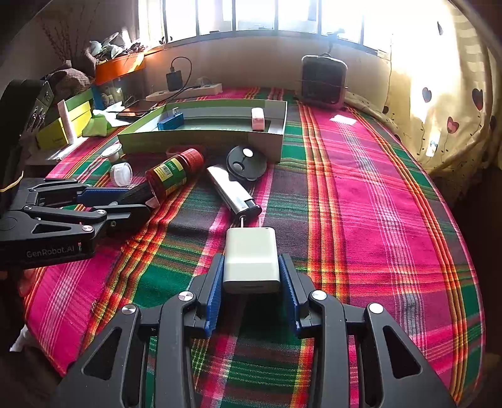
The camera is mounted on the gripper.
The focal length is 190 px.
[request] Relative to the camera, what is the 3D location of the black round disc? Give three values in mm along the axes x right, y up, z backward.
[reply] (-3, 47, -188)
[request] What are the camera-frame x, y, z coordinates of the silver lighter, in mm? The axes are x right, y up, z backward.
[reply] (-13, 18, -168)
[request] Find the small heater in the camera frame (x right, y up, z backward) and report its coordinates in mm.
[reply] (174, 299, -346)
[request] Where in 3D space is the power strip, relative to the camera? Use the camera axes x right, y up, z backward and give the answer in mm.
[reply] (-186, 364, -488)
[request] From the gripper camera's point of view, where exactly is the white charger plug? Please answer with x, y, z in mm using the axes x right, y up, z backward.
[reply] (1, -29, -109)
